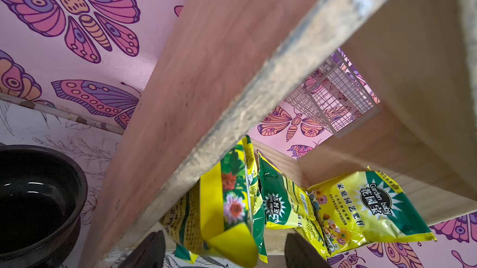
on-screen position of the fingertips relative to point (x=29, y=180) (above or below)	below
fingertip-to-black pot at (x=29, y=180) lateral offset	8 in to the left
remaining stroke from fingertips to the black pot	3 in
